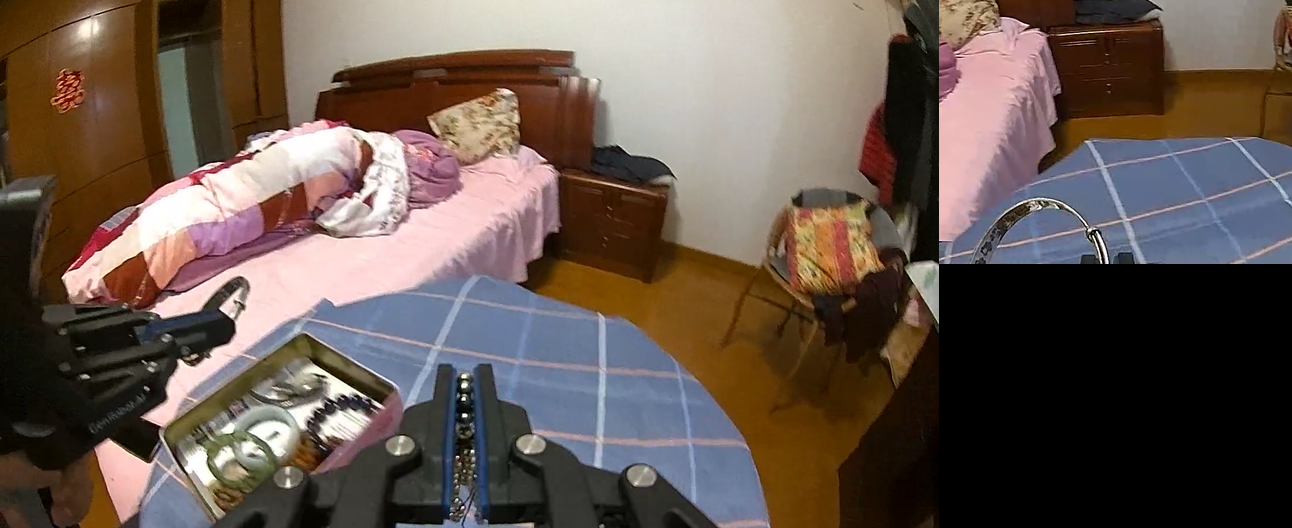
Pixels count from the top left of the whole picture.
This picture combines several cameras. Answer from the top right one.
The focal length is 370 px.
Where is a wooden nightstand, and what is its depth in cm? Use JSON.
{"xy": [1111, 69], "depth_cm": 169.0}
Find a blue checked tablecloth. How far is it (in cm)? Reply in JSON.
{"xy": [1219, 200], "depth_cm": 38.5}
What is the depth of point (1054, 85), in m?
1.588
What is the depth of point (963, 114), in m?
0.981
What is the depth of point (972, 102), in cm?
104.6
